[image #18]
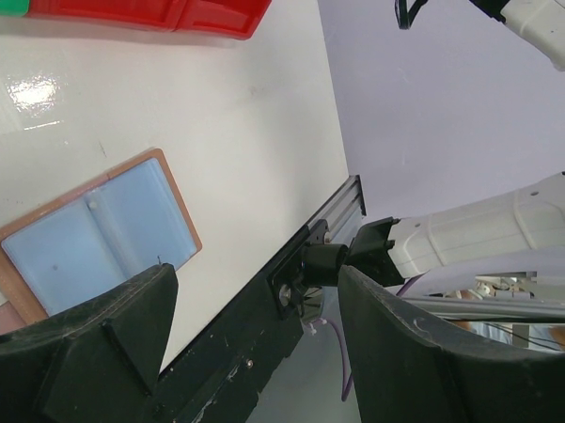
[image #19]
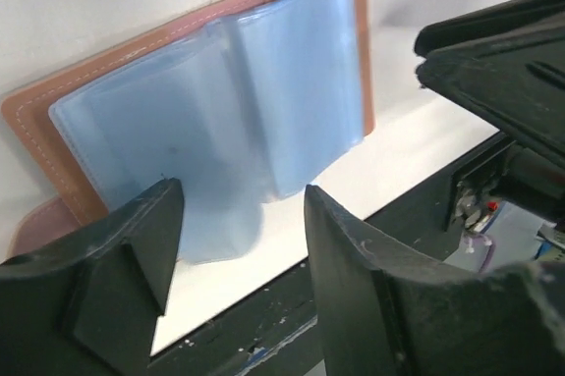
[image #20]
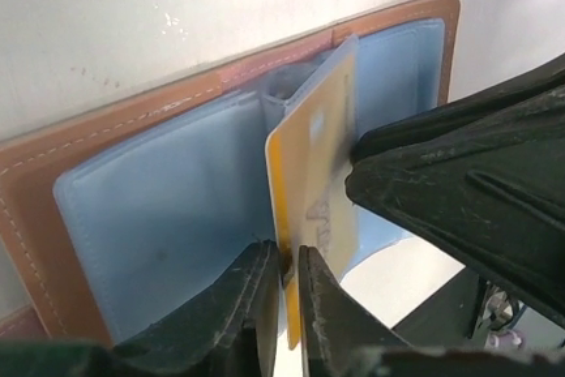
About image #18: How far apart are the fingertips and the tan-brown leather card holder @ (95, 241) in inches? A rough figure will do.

7 inches

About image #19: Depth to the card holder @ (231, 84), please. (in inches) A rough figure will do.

6 inches

